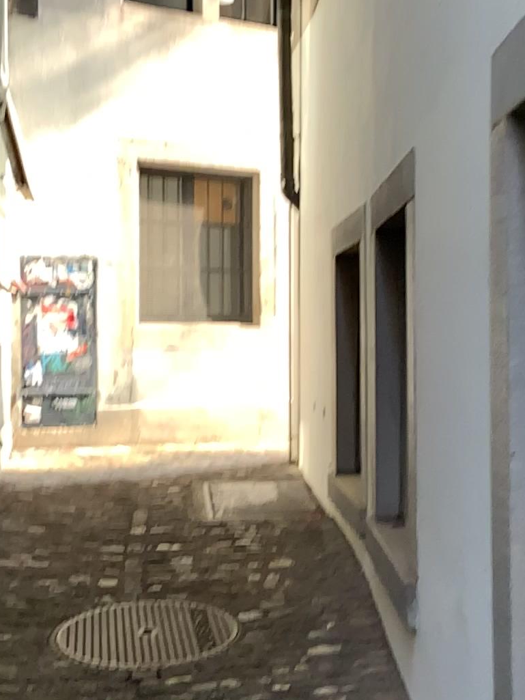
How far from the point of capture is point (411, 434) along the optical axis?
354 centimetres

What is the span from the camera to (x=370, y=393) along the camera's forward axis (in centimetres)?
436

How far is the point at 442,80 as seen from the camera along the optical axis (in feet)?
8.75

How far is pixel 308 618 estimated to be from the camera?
417 centimetres

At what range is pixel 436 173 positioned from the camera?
275 centimetres

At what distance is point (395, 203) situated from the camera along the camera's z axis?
3.88 m

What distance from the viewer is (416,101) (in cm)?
330

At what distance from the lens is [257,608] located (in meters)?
4.34
